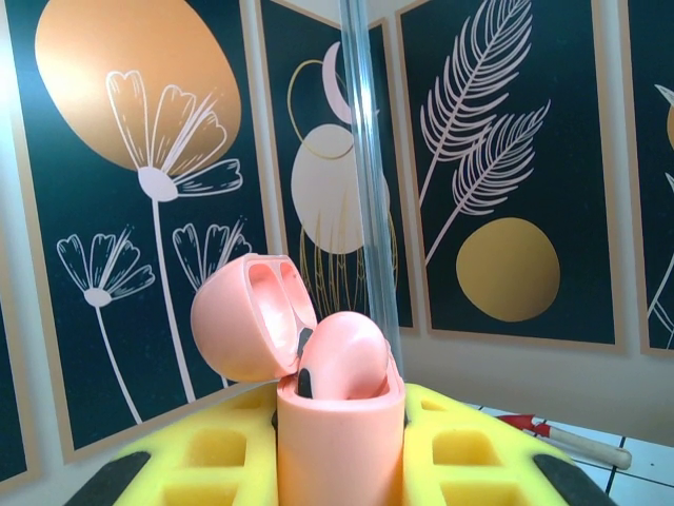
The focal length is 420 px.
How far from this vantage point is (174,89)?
1.855 ft

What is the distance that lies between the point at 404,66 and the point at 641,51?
377 mm

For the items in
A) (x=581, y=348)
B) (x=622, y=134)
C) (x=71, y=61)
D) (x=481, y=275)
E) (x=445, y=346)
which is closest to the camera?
(x=71, y=61)

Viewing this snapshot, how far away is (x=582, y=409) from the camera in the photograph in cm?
65.4

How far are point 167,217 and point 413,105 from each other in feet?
1.646

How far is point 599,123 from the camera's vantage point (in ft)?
1.975

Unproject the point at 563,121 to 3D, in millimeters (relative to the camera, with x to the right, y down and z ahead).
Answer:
(350, -204, 631)

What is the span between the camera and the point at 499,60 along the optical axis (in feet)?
2.238

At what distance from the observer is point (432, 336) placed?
2.719 feet

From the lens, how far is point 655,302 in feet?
1.916

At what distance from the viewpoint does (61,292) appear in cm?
45.8

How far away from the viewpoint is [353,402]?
6.6 cm

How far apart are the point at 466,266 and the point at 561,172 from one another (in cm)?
22.3

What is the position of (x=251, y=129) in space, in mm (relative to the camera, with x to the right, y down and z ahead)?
(-133, -201, 661)

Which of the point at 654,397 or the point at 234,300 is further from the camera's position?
the point at 654,397

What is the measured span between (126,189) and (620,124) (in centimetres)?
67.6

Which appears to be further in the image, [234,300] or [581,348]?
[581,348]

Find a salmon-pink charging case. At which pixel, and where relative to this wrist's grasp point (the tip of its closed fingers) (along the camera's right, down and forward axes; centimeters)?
[339,432], offset (-0.1, -0.8, -3.3)
